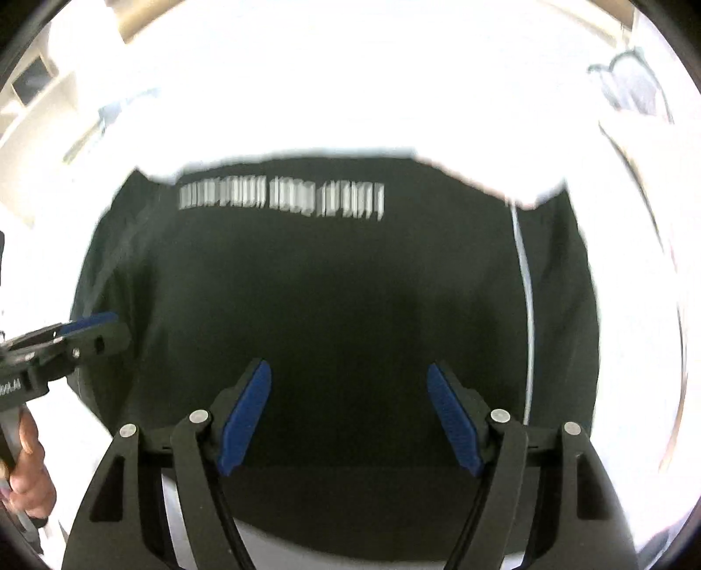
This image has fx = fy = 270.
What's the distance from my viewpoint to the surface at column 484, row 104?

Around 0.288 meters

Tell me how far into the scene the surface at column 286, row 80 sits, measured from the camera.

Around 0.369 meters

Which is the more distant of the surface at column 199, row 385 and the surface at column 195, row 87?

The surface at column 195, row 87

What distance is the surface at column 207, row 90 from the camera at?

Around 0.413 meters

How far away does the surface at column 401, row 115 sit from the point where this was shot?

Around 0.300 meters

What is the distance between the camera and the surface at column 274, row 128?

Around 0.323 meters

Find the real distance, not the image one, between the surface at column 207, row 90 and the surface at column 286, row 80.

Around 0.218 meters

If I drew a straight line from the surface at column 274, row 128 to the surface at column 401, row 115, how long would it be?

Around 0.178 meters

